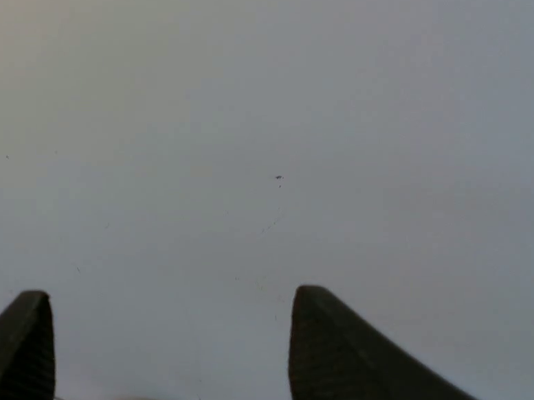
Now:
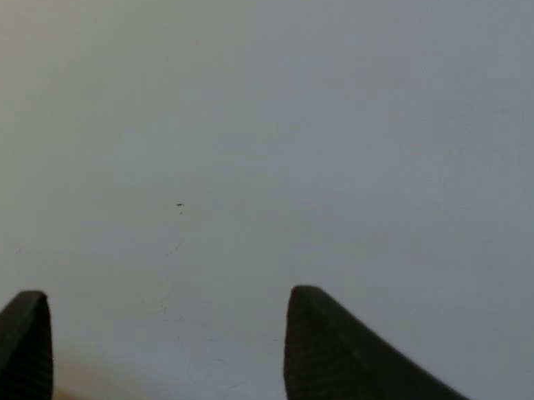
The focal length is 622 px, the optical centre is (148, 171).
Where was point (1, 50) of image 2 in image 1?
[83, 19]
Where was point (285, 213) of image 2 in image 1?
[397, 188]
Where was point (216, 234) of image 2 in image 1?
[316, 212]
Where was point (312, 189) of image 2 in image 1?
[430, 162]
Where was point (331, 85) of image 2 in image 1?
[456, 43]
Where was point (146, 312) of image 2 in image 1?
[238, 292]
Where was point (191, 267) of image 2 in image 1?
[288, 246]
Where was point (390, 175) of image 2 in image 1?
[526, 145]
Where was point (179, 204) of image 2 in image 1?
[275, 180]
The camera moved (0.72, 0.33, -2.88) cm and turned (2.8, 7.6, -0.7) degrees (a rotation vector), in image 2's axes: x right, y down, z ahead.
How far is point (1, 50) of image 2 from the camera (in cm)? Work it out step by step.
Same point in image 1: (83, 19)
Lens distortion: small
Without the rotation = (83, 19) rotated by (-2.8, -7.6, 0.7) degrees = (1, 47)
Disparity in y = 47 - 50 = -3 px, too small to triangulate
Depth ≈ 48.1 cm
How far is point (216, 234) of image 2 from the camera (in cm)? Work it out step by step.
Same point in image 1: (316, 212)
Lens distortion: small
Without the rotation = (316, 212) rotated by (-2.8, -7.6, 0.7) degrees = (230, 243)
Disparity in x = 230 - 216 = 14 px
Pixels from centre = 230 - 148 = 82 px
Depth = (focal length * move right - pixels from centre * move ahead) / disparity = (622 * 0.72 - 82 * (-2.88)) / 14 = (447.84 - (-236.16)) / 14 = 684 / 14 = 48.9 cm
